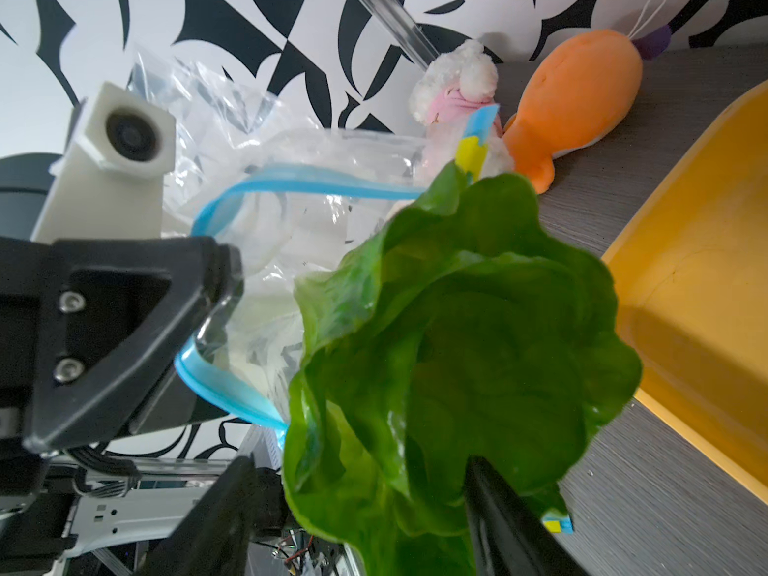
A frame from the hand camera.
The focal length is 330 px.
fingertips to the orange plush toy located at [572, 93], forward component along the approach axis only? 12.6 in
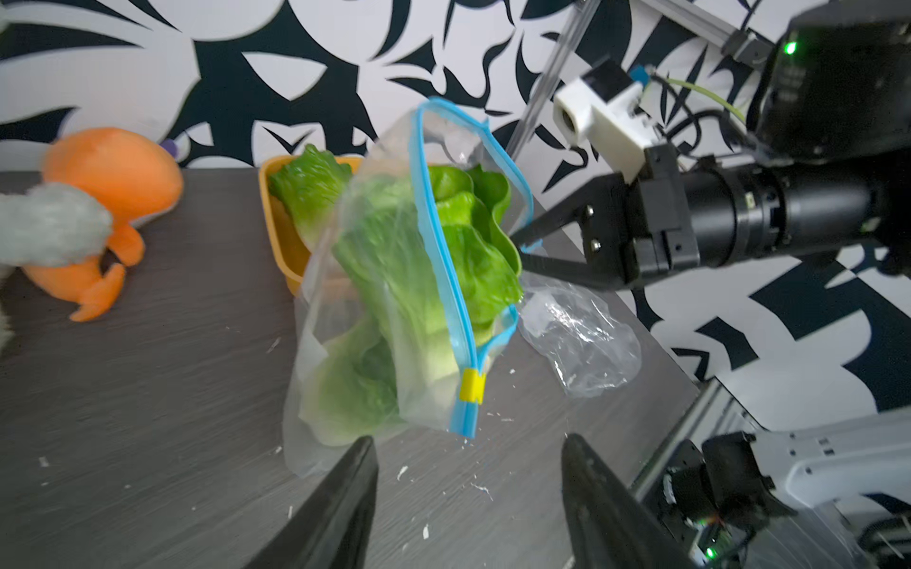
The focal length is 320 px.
fingertips to the yellow slider located at [473, 387], forward component along the approach axis only? 1.5 in
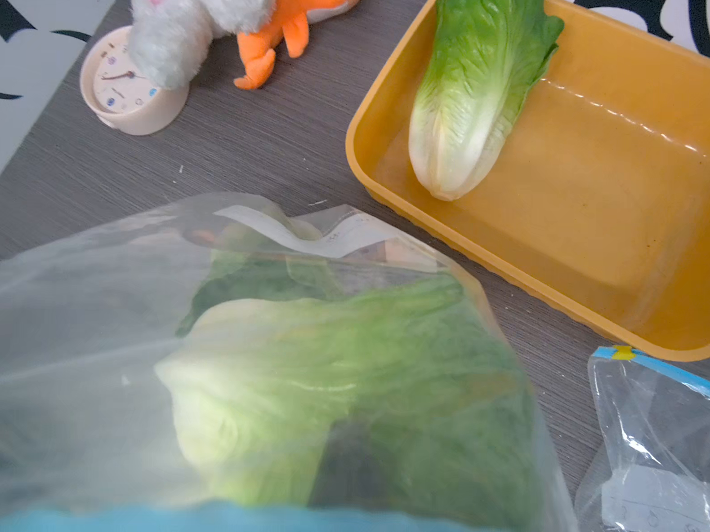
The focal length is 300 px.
fingertips to the yellow tray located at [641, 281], forward component along the approach axis only? 7.7 in
